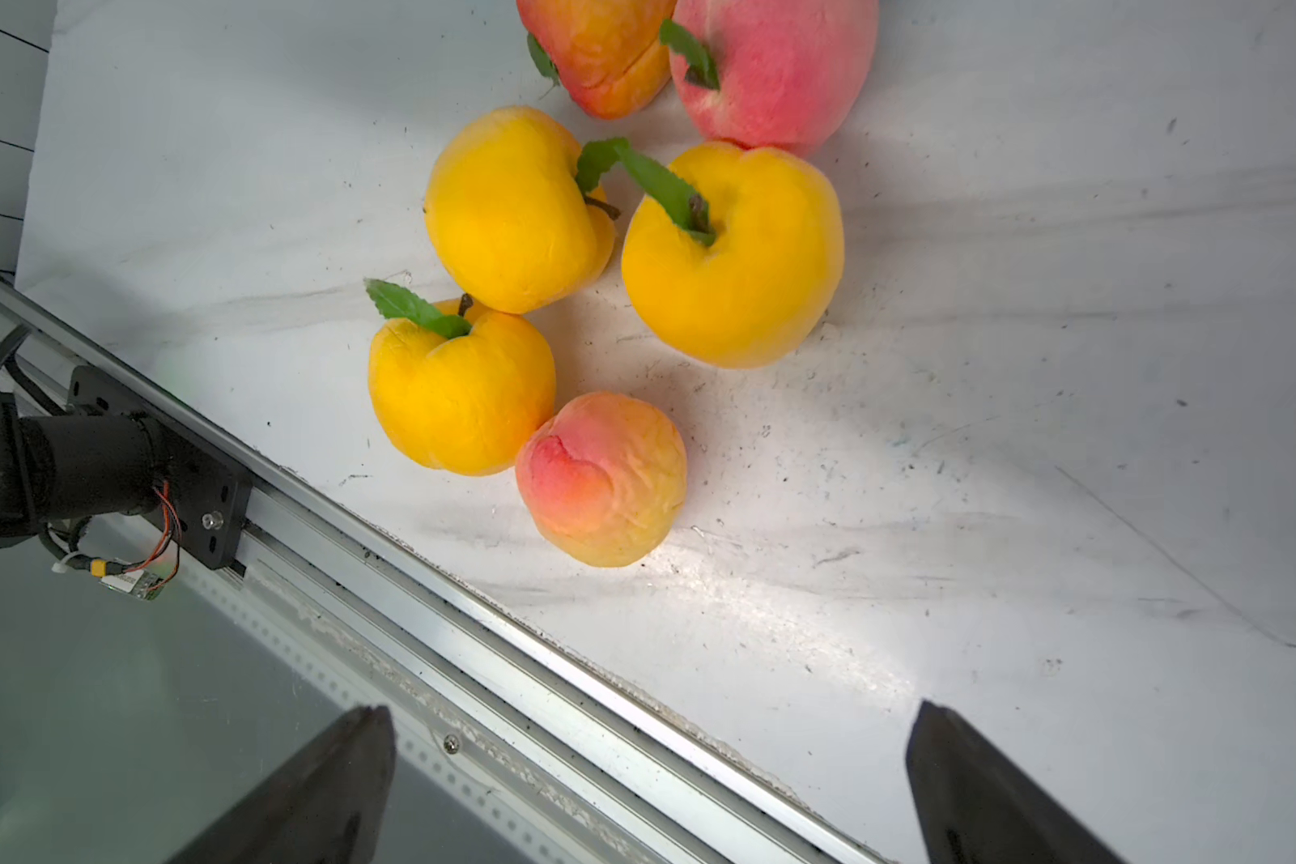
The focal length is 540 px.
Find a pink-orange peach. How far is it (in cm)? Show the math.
Position in the image: (604, 462)
Edges: (543, 535), (671, 422)
Size in the image = sqrt((671 - 543)**2 + (535 - 422)**2) = 171 px
Real size ~ 6.4 cm
Depth = focal length * real size / size in the image = 540 * 6.4 / 171 = 20.2 cm
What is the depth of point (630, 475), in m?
0.202
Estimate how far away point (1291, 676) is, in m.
0.180
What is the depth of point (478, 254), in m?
0.208
